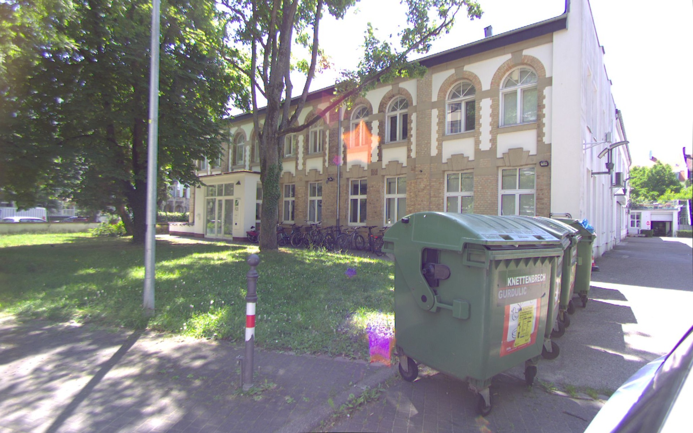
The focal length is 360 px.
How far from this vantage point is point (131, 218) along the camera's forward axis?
15.1 metres

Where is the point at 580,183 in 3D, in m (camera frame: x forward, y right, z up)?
(11.14, 7.41, 0.87)

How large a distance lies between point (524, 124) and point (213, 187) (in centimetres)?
1899

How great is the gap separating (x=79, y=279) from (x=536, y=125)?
1325cm

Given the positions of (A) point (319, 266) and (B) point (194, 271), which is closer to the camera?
(B) point (194, 271)

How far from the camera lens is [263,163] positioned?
1314 cm

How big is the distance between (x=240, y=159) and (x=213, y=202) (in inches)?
130

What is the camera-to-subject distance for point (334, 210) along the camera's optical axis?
1778 centimetres

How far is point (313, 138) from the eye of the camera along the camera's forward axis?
1974cm

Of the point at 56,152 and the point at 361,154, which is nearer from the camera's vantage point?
the point at 56,152

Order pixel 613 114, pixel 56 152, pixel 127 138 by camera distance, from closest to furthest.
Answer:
pixel 56 152 → pixel 127 138 → pixel 613 114

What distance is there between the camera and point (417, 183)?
48.7ft

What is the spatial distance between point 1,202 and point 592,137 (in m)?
19.8

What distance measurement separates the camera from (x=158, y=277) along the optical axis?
6855 millimetres

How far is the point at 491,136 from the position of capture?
42.8 feet

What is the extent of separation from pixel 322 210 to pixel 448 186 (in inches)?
261

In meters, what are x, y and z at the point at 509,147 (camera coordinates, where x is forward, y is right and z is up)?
(12.65, 5.90, 2.22)

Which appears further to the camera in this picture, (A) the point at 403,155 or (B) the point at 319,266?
(A) the point at 403,155

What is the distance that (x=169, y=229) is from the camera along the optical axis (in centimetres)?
2579

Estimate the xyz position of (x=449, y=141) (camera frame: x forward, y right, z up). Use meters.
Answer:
(14.14, 4.26, 2.68)

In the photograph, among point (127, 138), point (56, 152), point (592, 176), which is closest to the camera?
point (56, 152)

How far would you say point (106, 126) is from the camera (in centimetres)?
1516

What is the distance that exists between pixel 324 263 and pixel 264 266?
147 cm
